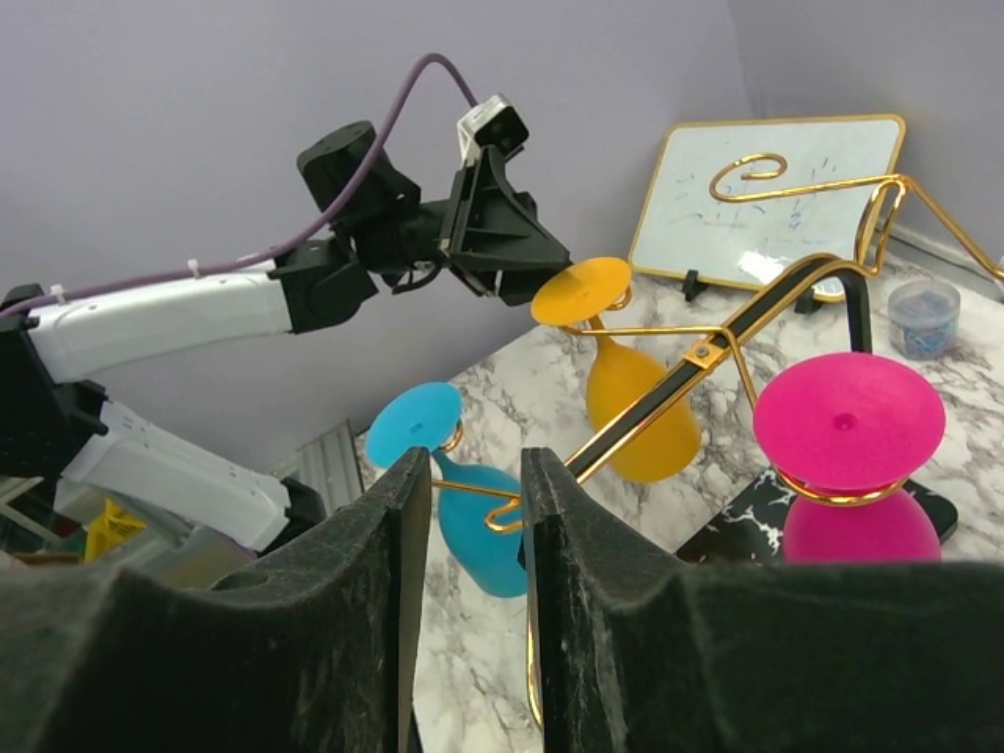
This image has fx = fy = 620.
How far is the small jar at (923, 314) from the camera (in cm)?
61.2
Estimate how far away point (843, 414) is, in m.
0.276
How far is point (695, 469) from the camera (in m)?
0.631
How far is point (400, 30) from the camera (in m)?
0.688
